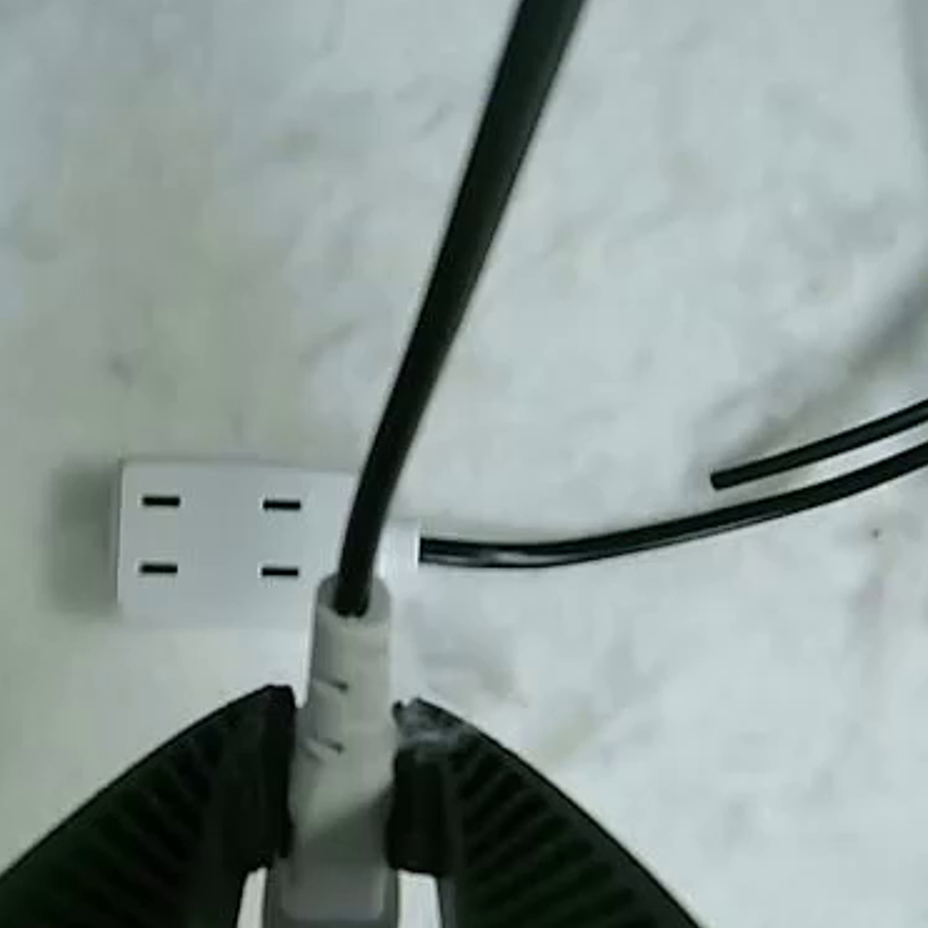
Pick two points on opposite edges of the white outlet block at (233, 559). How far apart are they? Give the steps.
True span ≈ 3.2 cm
Opposite edges: (233, 464), (233, 624)
Span in pixels = 624 - 464 = 160 px
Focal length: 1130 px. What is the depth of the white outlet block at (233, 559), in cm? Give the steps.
Distance from the camera = focal length · true span / span in pixels = 1130 · 3.2 / 160 = 22.6 cm
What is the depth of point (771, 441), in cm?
22.7
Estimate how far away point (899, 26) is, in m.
0.234
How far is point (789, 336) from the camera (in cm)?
22.9
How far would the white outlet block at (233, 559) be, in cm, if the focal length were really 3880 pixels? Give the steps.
Distance from the camera = focal length · true span / span in pixels = 3880 · 3.2 / 160 = 77.6 cm
